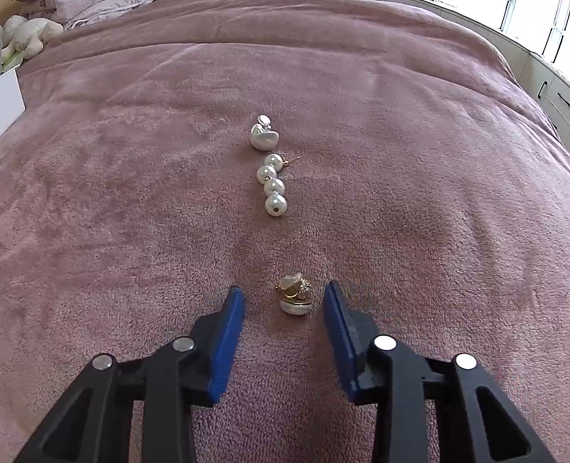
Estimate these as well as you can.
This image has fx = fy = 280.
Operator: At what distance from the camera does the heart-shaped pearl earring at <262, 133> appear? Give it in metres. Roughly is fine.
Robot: The camera is 0.18m from the heart-shaped pearl earring at <262, 133>.
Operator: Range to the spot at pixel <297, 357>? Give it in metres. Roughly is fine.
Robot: Looks like 0.10m.
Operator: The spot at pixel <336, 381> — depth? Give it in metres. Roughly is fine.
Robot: Around 0.09m.
